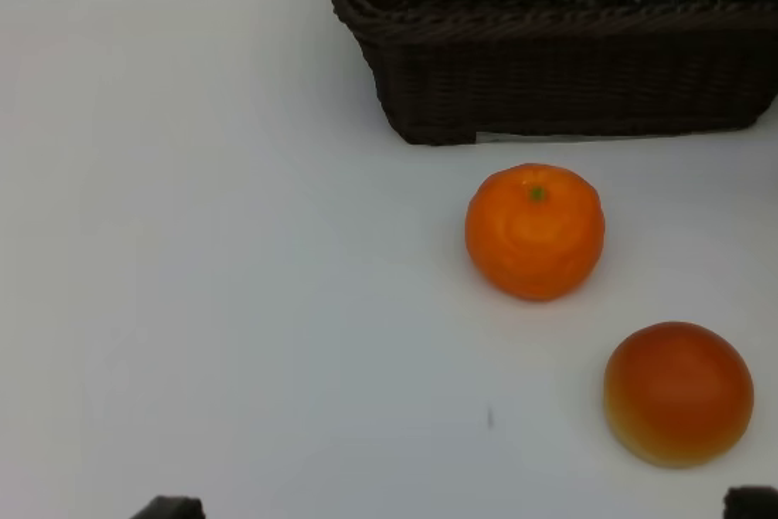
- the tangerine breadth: 2.7 inches
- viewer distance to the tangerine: 16.2 inches
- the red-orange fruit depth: 14.0 inches
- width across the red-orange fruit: 2.4 inches
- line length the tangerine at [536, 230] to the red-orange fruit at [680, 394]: 4.2 inches
